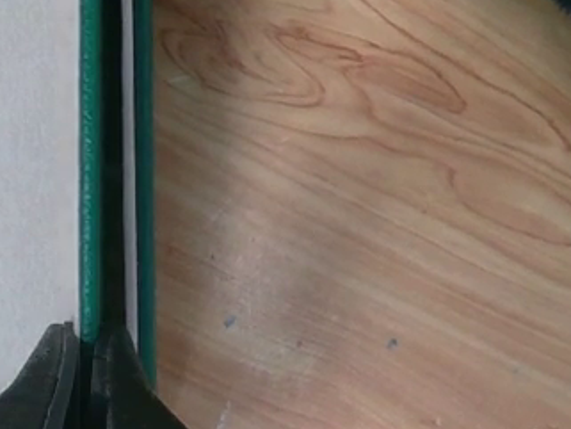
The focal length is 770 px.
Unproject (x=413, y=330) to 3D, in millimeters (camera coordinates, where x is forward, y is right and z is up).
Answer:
(224, 34, -32)

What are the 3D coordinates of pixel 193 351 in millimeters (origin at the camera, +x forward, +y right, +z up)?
(215, -26, -39)

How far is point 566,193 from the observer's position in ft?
0.744

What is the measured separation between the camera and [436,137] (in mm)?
220

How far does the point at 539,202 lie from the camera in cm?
22.6

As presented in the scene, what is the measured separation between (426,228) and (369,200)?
0.69 inches

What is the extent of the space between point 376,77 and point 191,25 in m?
0.051

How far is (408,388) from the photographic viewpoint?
0.225 metres

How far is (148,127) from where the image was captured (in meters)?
0.155

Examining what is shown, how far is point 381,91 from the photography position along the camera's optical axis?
216 mm

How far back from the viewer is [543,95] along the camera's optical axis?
0.732 ft

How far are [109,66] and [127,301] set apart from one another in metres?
0.044

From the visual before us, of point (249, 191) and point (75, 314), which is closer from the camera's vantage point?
point (75, 314)

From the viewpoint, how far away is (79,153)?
0.433 ft

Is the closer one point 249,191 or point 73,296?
point 73,296

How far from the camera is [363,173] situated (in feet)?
0.714

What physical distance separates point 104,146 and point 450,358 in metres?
0.130

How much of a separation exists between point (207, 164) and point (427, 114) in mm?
60

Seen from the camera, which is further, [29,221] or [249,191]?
[249,191]

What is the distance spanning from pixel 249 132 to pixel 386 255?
0.051 m

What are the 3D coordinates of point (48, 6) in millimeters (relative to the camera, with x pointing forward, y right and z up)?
(146, -46, 41)
